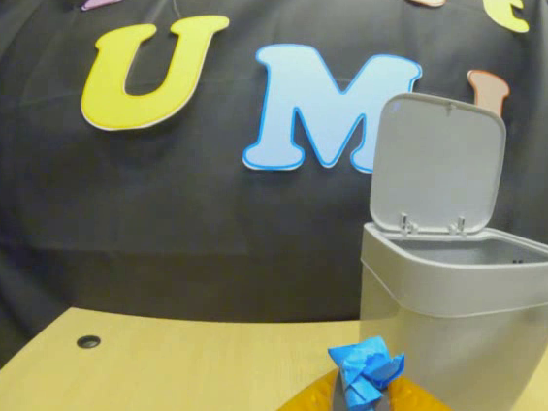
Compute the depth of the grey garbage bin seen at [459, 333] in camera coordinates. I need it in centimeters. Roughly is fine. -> 20 cm
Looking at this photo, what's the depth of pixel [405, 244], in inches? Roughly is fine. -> 16 in
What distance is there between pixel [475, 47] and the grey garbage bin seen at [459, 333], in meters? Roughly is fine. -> 0.93 m
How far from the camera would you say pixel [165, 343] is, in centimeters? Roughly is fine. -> 56 cm
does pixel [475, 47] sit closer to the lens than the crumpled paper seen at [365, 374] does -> No
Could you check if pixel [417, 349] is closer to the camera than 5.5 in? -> No
